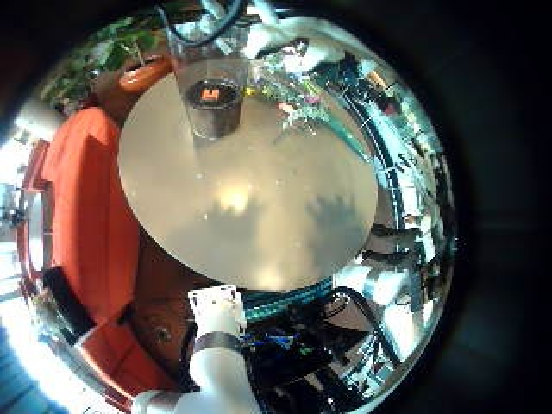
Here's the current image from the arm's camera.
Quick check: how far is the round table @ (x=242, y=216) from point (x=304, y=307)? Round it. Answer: roughly 37 cm
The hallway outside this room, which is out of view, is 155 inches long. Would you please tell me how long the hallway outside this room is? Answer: The hallway outside this room is 155 inches long.
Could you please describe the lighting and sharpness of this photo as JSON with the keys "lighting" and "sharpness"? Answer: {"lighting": "uneven, with bright glare on the left and dark corners", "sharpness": "somewhat soft and grainy"}
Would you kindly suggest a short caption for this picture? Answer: Fisheye view of a round table and orange seat
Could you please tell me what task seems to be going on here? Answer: The exact task isn't clear, but a robot setup seems to be working around a round table with a clear cup on it.
